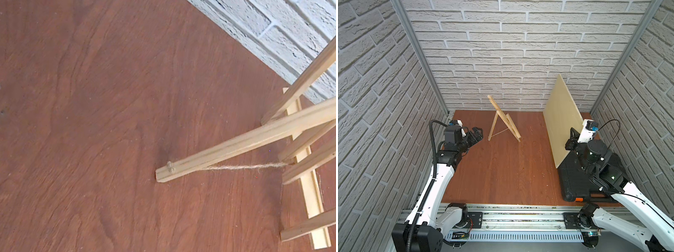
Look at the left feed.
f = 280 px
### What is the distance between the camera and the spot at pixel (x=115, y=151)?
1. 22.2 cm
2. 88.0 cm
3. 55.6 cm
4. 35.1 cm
4

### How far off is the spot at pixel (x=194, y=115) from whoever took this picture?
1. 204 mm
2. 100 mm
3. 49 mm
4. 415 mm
4

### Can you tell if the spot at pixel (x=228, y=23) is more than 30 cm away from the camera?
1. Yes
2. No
1

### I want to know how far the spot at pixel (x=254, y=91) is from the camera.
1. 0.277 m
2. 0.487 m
2

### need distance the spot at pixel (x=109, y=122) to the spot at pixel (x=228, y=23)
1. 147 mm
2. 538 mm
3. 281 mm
3

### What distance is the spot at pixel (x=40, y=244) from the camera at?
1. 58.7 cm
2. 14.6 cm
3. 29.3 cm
3

